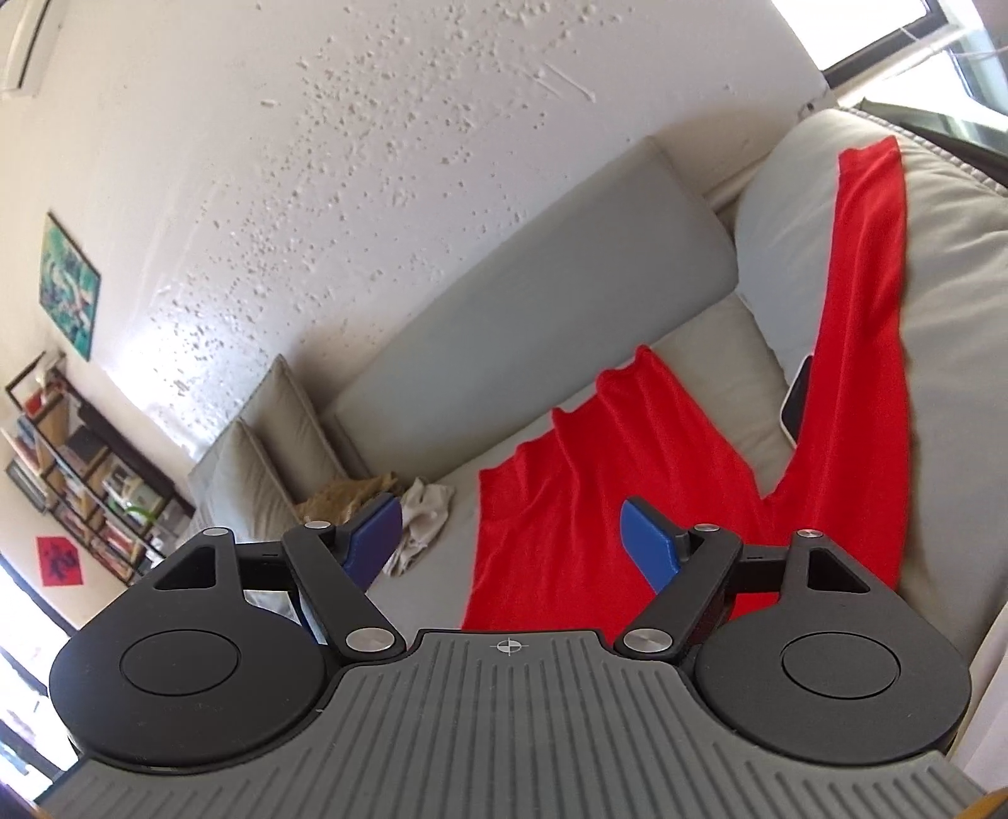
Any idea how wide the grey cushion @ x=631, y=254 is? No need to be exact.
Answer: 11 inches
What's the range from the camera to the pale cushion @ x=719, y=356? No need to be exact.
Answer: 21 inches
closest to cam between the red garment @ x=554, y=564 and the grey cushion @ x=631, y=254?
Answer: the red garment
